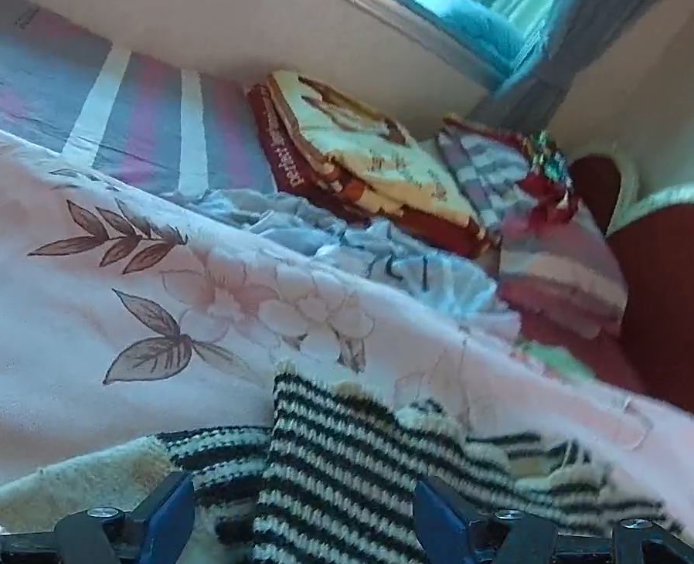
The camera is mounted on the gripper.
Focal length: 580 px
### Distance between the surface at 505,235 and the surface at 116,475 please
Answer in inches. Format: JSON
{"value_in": 54.8}

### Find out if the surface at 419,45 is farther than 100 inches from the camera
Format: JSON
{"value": false}

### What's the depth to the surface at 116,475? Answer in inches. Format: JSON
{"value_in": 5.8}

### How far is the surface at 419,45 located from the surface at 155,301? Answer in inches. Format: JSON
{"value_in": 71.0}

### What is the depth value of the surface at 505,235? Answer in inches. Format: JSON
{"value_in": 56.9}

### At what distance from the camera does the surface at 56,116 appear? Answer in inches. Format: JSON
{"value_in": 37.0}

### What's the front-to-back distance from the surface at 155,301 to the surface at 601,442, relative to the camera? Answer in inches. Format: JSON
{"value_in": 6.0}

